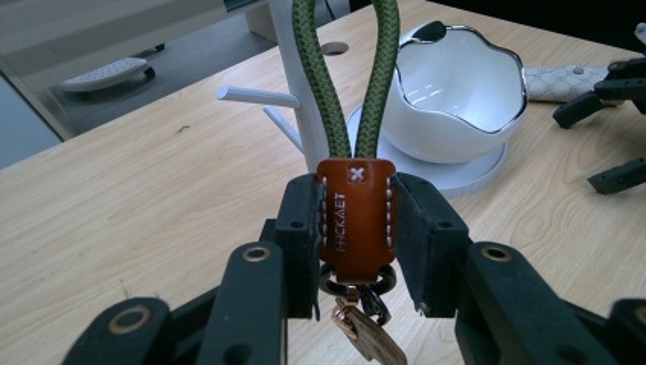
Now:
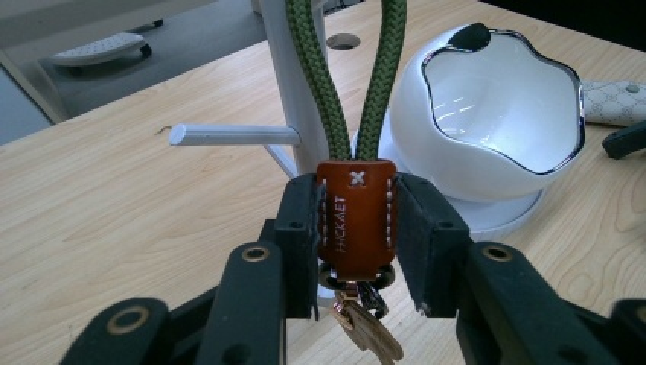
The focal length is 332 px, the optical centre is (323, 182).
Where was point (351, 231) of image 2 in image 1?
moved
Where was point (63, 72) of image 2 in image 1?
[71, 98]
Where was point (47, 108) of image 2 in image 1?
[61, 130]
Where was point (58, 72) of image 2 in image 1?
[67, 98]
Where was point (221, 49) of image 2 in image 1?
[221, 68]
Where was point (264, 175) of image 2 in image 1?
[271, 159]
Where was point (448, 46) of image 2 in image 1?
[413, 40]
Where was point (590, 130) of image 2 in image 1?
[546, 107]
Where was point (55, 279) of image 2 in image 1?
[105, 247]
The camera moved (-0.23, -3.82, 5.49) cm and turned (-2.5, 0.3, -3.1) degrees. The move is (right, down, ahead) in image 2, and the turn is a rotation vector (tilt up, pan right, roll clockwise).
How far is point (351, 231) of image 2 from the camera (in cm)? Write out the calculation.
Same point in image 1: it moved, so can't triangulate
Estimated depth ≈ 9.6 cm
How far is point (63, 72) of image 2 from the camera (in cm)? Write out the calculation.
Same point in image 1: (71, 98)
Lens distortion: small
Corrected for the turn = (71, 98) rotated by (2.5, -0.3, 3.1) degrees = (70, 68)
Parallax in x = 70 - 63 = 7 px, too small to triangulate
Estimated depth ≈ 160.3 cm
